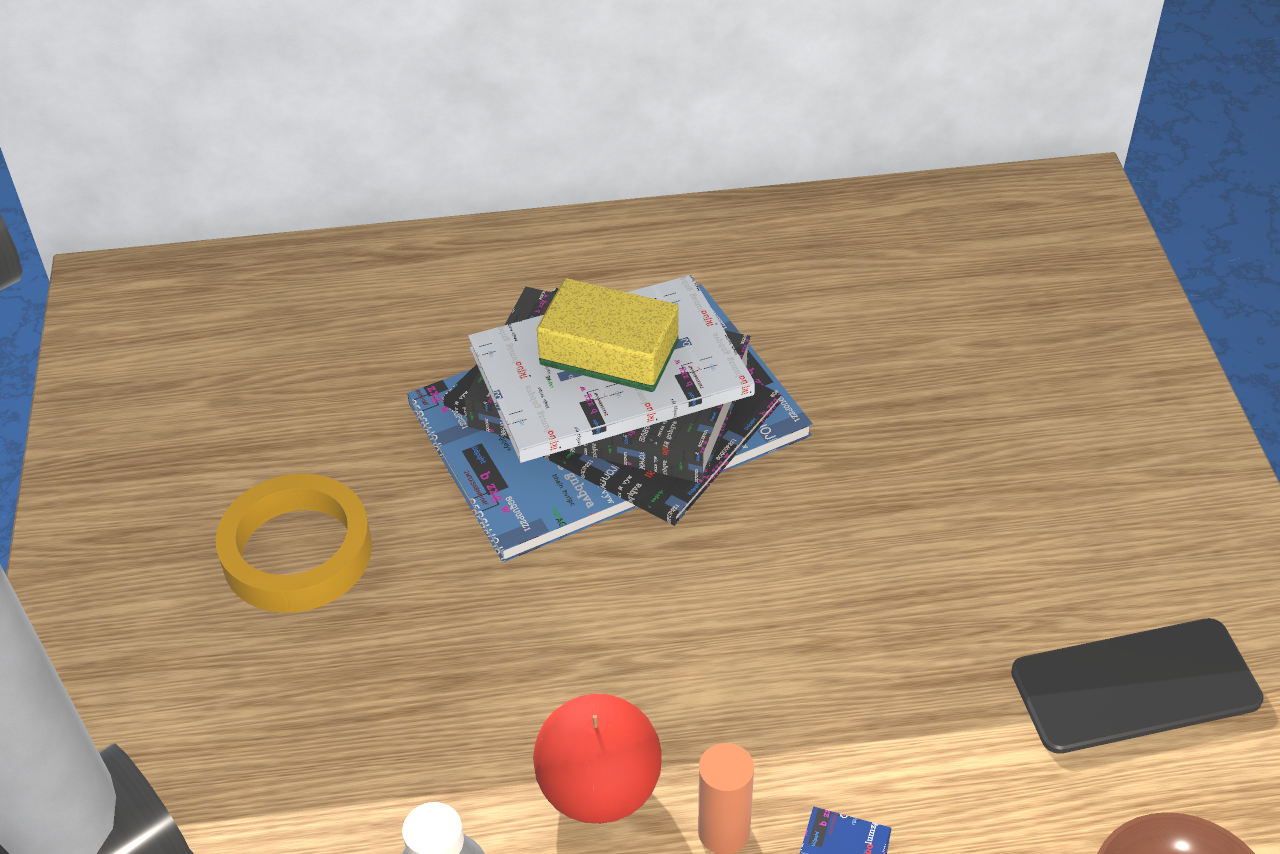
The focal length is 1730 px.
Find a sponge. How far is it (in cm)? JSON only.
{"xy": [608, 334], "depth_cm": 119.1}
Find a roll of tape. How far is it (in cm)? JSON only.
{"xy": [306, 583], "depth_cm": 114.9}
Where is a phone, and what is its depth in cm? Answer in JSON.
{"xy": [1135, 685], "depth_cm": 110.3}
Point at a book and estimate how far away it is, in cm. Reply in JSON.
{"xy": [599, 406], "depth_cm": 119.6}
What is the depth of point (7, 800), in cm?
85.8
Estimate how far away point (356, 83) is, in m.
1.326
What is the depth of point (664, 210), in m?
1.434
